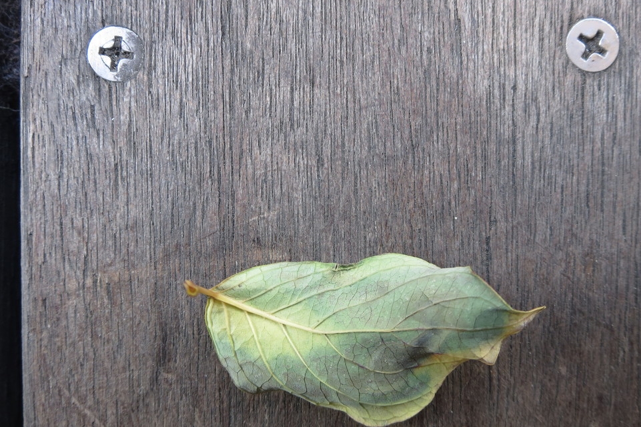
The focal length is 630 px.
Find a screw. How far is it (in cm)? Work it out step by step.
Location: (115, 54)
Edge pixels: (90, 39), (140, 67)
Apparent span = √((140 − 90)² + (67 − 39)²) = 57 px
True span ≈ 1.0 cm
Depth = focal length × true span / apparent span = 630 × 1.0 / 57 = 11.1 cm
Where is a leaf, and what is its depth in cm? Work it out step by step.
Location: (355, 332)
Edge pixels: (208, 329), (539, 309)
Apparent span = √((539 − 208)² + (329 − 309)²) = 332 px
True span ≈ 5.5 cm
Depth = focal length × true span / apparent span = 630 × 5.5 / 332 = 10.4 cm
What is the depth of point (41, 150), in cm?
11.4
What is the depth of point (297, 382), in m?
0.11
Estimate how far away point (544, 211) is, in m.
0.11
